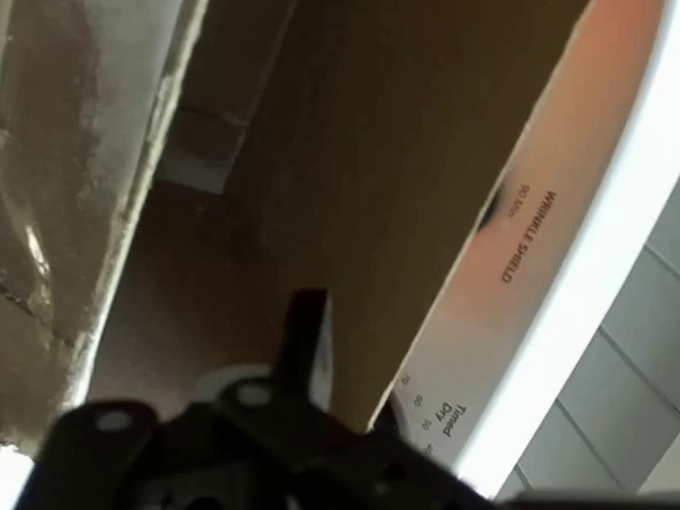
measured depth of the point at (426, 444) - 406 millimetres.
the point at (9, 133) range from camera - 226 millimetres.
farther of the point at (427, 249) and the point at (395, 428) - The point at (395, 428).
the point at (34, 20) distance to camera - 213 millimetres.
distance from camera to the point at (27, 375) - 234 millimetres.
